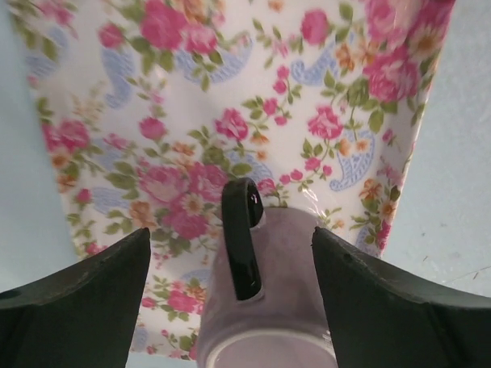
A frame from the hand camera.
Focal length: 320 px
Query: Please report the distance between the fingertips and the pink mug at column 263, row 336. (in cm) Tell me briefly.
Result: 4.8cm.
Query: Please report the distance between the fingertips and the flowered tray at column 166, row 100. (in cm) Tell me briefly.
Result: 9.0cm.
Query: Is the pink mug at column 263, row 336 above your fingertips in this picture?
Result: No.
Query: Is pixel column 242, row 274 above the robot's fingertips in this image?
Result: No.
